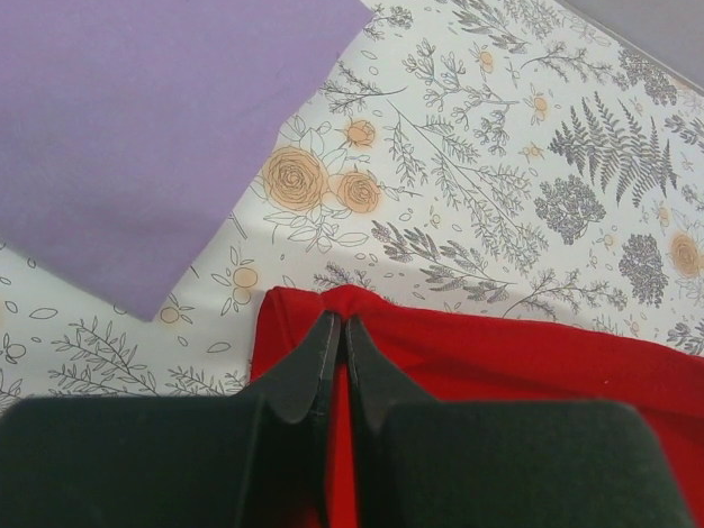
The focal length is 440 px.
Relative to the camera, the spot at (372, 162) sits at a depth of 28.0 centimeters.
Seen from the camera, the spot at (234, 270) lies at a depth of 23.3 centimeters.
The spot at (623, 88) is at a depth of 40.0 centimeters.
The distance from the camera to the spot at (149, 19) is 21.9 centimeters.
Between the spot at (186, 97) and the spot at (616, 501), the one more in the foreground is the spot at (616, 501).
The spot at (48, 208) appears at a camera distance of 19.1 centimeters.
From the spot at (186, 97) to the spot at (234, 270) it is 9.1 centimeters.
The distance separating the spot at (149, 19) and the spot at (623, 88) is roughly 39.3 centimeters.
